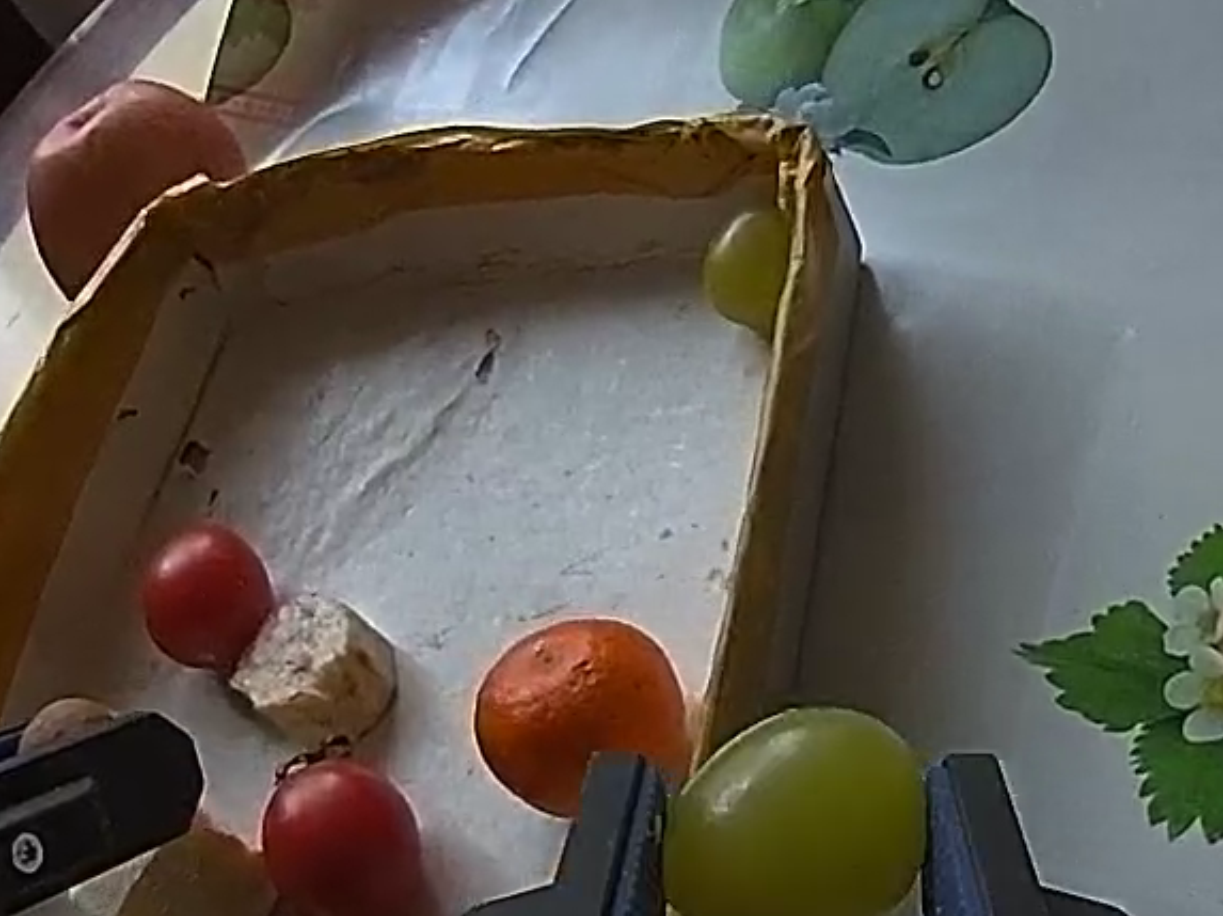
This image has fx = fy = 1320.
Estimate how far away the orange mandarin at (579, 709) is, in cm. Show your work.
Physical size: about 3.7 cm
Opposite edges: (476, 749), (677, 672)
Size in the image = sqrt((677 - 476)^2 + (749 - 672)^2) = 215 px
Distance = focal length * physical size / size in the image = 1320 * 3.7 / 215 = 22.7 cm
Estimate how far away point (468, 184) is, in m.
0.300
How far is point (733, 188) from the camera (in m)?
0.281
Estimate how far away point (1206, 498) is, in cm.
23.1
